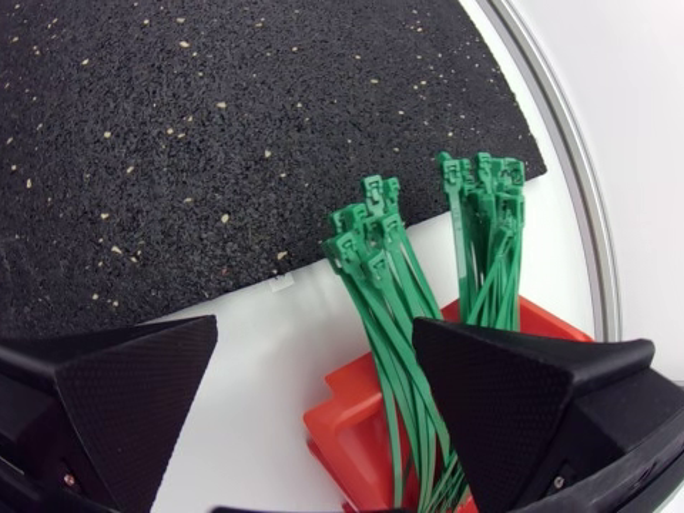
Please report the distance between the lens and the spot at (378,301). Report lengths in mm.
approx. 130 millimetres
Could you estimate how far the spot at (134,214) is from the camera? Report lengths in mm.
approx. 149 millimetres
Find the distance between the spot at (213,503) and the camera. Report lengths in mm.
approx. 158 millimetres
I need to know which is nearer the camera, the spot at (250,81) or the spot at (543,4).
the spot at (250,81)
